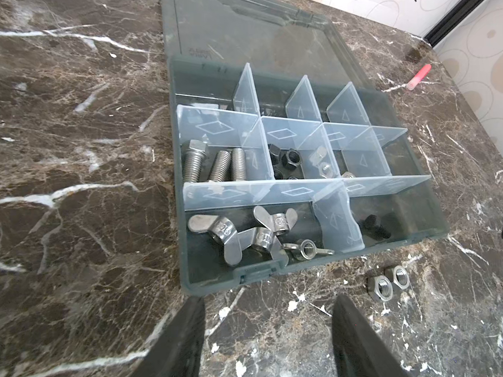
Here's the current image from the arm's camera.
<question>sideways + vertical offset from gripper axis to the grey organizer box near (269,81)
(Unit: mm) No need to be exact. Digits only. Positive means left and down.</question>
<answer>(-5, -49)</answer>
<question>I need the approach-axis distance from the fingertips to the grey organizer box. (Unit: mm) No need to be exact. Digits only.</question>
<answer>235</answer>
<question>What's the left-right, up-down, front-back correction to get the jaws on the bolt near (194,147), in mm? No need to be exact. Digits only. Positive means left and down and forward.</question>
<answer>(65, -6, 148)</answer>
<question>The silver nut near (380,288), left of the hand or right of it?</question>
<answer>right</answer>
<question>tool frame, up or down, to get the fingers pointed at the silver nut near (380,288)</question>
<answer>down</answer>
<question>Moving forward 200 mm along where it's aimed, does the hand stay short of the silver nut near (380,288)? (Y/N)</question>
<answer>N</answer>
